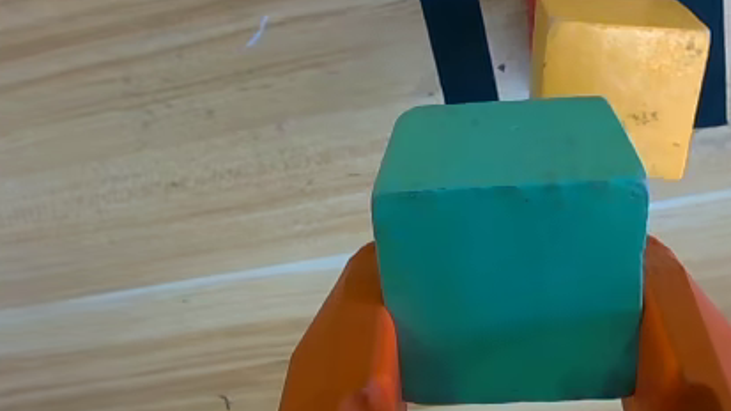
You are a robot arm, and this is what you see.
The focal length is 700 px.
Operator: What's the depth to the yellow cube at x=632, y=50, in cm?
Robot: 16.7 cm.
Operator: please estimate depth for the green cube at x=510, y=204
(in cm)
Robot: The green cube at x=510, y=204 sits about 10.0 cm away.
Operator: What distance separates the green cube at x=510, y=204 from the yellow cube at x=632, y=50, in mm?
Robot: The distance is about 84 mm.
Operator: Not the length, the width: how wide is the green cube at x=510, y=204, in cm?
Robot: 3.9 cm or so.
